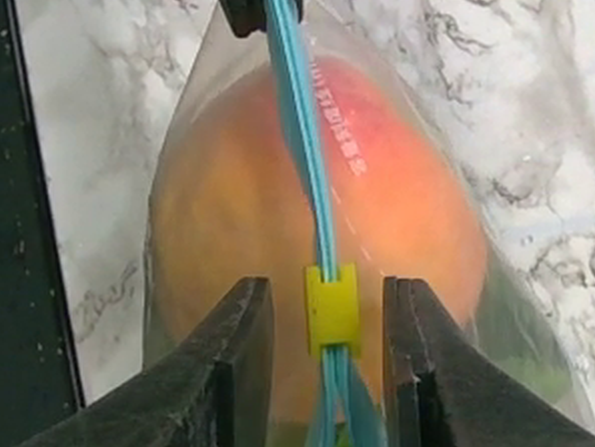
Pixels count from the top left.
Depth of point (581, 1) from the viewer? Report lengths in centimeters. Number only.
43.2

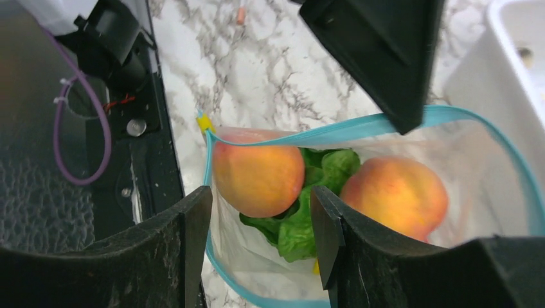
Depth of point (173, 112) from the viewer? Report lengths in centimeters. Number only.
44.0

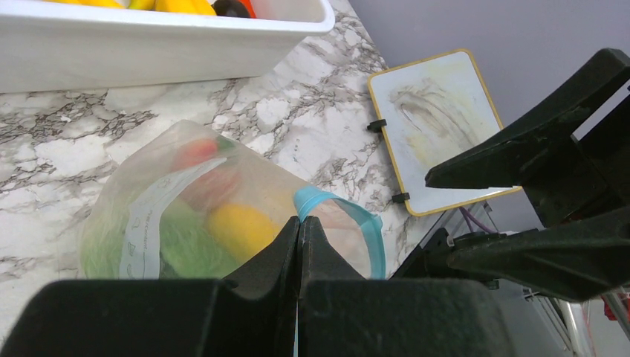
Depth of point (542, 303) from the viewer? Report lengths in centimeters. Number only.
81.6

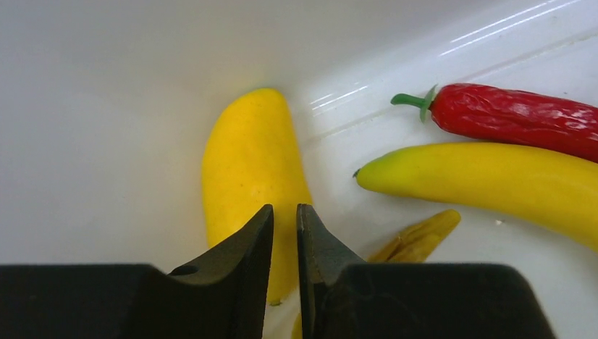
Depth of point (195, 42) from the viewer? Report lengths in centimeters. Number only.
13.7

